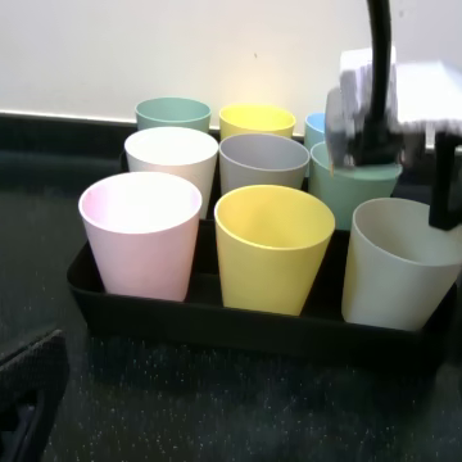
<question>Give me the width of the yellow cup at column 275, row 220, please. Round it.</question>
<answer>6 centimetres.</answer>
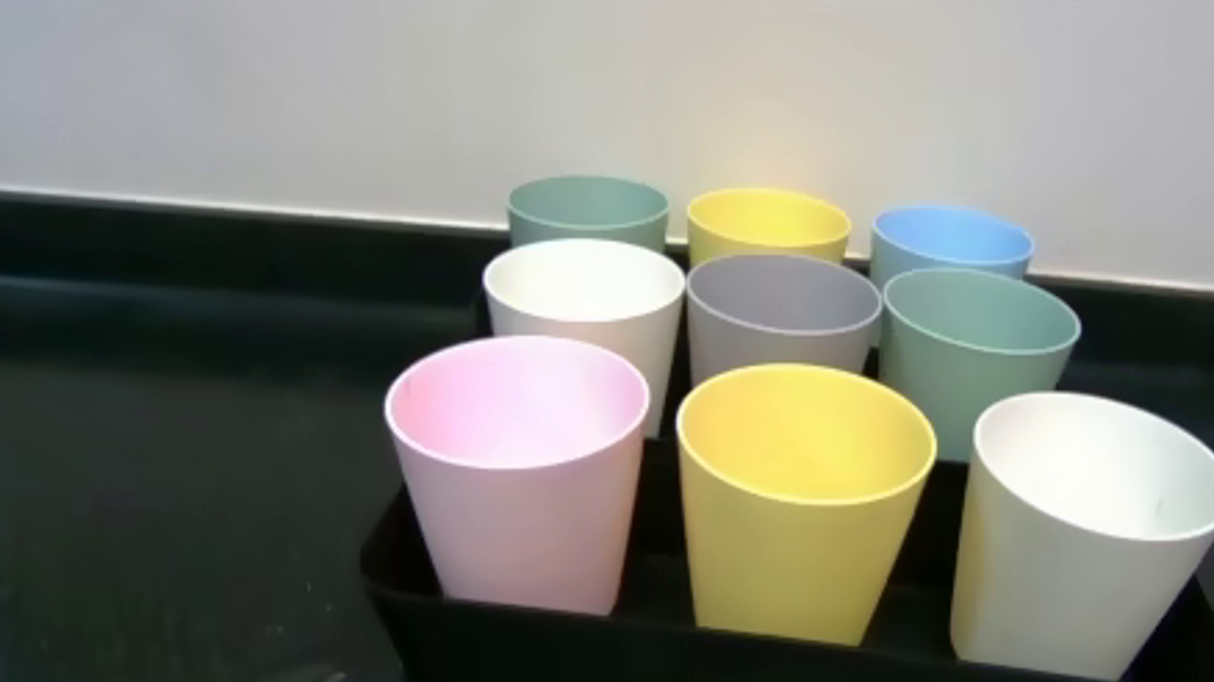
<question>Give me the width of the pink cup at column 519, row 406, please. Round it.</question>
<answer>7 centimetres.</answer>
